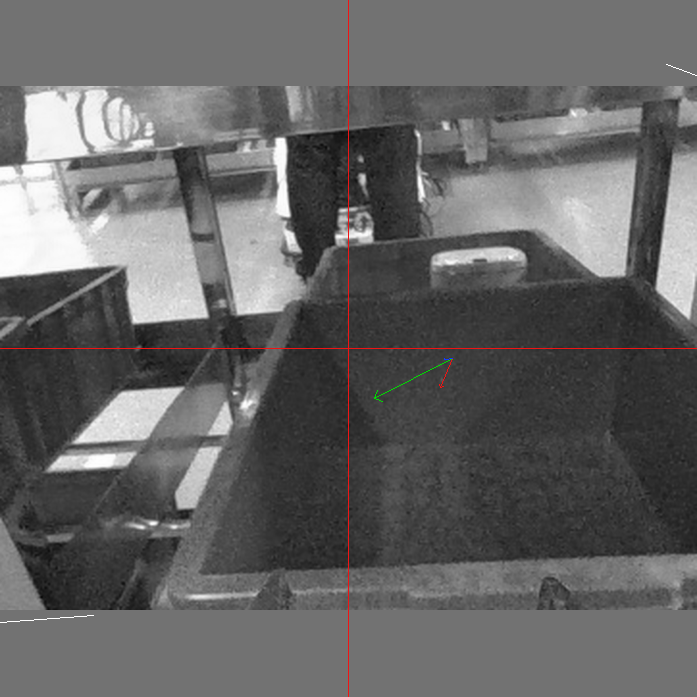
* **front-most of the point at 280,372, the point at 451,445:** the point at 280,372
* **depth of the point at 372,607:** 13.6 inches
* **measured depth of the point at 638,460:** 28.6 inches
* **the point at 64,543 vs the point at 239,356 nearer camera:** the point at 64,543
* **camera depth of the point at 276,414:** 23.1 inches
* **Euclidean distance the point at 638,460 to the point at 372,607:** 18.3 inches
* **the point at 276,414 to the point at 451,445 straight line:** 11.6 inches
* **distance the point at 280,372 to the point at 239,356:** 24.0 inches
